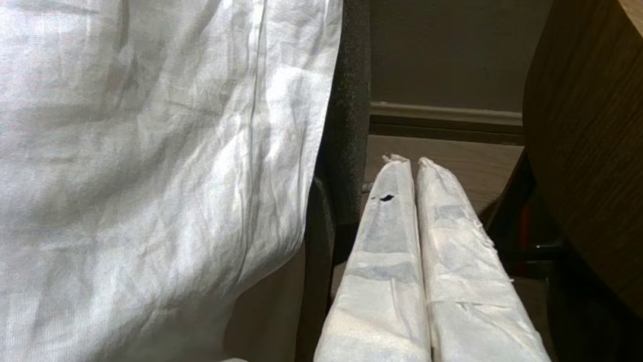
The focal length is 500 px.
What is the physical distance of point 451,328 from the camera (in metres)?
0.078

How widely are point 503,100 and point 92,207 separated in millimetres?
942

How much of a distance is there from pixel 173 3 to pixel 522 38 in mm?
748

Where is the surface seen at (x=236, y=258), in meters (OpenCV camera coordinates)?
(-0.034, 0.032, 0.206)

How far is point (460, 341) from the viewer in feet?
0.247

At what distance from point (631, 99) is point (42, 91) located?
0.254 m

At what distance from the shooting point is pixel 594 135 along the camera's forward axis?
27.9 centimetres

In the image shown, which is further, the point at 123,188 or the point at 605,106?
the point at 605,106

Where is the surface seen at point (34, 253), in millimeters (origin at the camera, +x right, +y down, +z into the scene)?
(-84, 22, 152)

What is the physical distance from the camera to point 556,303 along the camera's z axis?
0.810 m

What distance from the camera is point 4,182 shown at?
0.487 ft

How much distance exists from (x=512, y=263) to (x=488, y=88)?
1.127 ft

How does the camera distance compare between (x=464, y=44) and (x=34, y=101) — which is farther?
(x=464, y=44)

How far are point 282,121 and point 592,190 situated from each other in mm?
203

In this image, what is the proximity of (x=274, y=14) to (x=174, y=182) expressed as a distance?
0.324ft

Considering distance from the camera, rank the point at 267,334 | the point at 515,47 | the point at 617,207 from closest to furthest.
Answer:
the point at 617,207 → the point at 267,334 → the point at 515,47

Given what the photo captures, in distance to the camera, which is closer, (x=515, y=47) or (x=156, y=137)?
(x=156, y=137)

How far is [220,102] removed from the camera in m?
0.223

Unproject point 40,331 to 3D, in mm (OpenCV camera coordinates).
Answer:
(-80, 43, 147)

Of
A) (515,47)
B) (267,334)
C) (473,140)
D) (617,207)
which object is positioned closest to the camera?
(617,207)

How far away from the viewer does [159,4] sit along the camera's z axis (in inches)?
8.02

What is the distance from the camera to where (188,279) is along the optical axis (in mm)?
184

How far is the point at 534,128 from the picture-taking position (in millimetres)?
366
